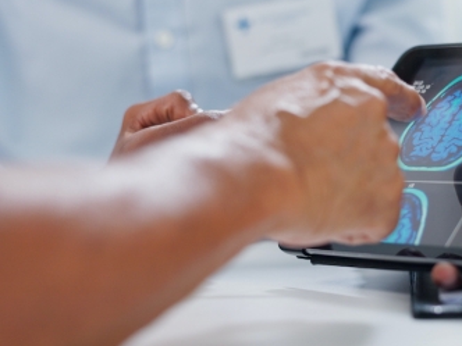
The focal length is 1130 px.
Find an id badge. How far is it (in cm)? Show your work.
Position in the image: (281, 35)
Edge pixels: (227, 46), (336, 24)
Size in the image = sqrt((336 - 227)^2 + (46 - 24)^2) = 111 px
True size ≈ 8.3 cm
Distance from the camera = focal length * true size / size in the image = 1130 * 8.3 / 111 = 84.5 cm
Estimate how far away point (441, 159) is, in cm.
45.3
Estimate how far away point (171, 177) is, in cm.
33.2
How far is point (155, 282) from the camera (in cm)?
32.5
